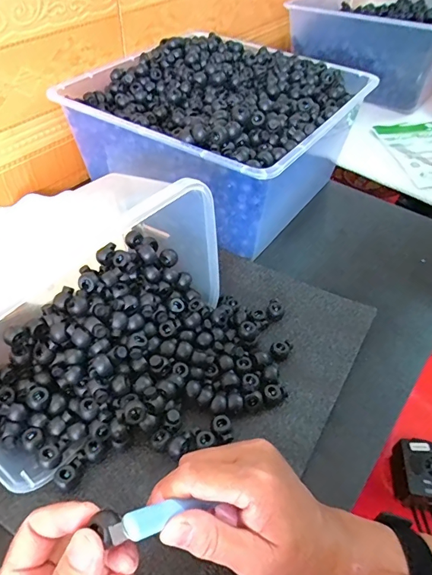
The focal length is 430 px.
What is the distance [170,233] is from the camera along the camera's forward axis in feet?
1.764

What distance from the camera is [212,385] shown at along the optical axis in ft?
1.240

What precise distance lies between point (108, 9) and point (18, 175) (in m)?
0.231

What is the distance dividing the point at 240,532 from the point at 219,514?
0.052ft

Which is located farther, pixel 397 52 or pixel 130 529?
pixel 397 52

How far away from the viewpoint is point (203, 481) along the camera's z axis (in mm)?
250

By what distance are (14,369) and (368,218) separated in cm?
46.0

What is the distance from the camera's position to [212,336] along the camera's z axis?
1.311 ft

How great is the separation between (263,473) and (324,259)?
1.051 ft

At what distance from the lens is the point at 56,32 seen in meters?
0.488

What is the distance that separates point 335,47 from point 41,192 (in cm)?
56.3

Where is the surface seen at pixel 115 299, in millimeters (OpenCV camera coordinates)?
(-88, 10, 378)

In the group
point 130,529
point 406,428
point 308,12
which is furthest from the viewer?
point 308,12

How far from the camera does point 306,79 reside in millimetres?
527

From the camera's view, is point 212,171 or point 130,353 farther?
point 212,171

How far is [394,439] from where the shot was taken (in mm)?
668

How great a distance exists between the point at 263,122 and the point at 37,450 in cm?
36.4

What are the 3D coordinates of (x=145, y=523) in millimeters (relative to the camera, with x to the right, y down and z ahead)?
(-37, 125, 228)

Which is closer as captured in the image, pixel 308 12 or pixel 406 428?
pixel 406 428

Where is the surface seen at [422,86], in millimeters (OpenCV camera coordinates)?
(345, -336, 722)

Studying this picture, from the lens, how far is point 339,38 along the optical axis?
0.744m

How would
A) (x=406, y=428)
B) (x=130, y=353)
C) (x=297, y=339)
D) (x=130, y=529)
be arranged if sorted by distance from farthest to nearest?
(x=406, y=428), (x=297, y=339), (x=130, y=353), (x=130, y=529)

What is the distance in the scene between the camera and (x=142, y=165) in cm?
47.7
